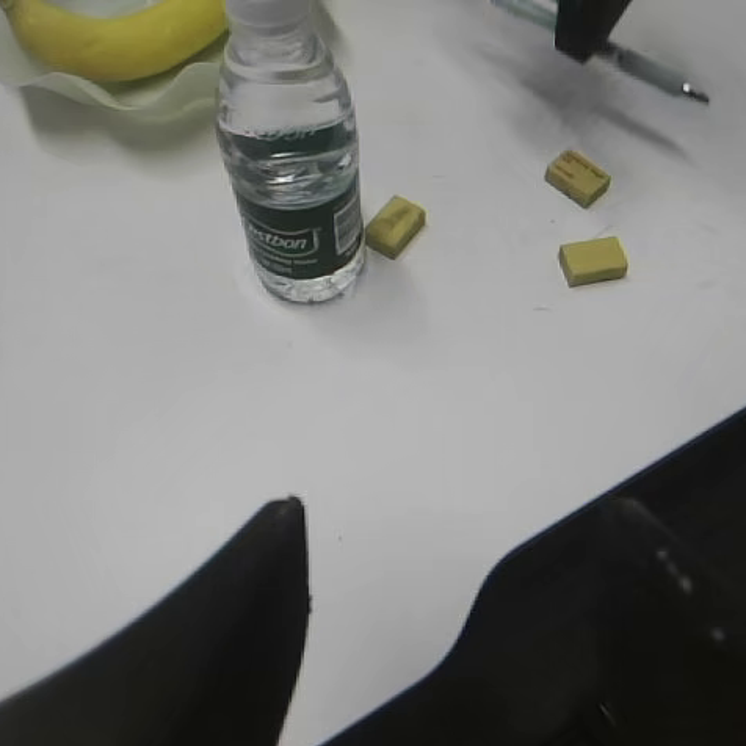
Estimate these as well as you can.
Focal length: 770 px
### Looking across the image horizontally, which side of the bottle are the gripper fingers on?
right

### Which way — right or left — should the gripper move to back off from the yellow eraser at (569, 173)?
left

### Would moving the gripper ahead by 20 inches leave its fingertips short of the yellow eraser? (yes/no)
No.

### From where the camera sits, is the bottle closer or farther than the yellow eraser?
closer

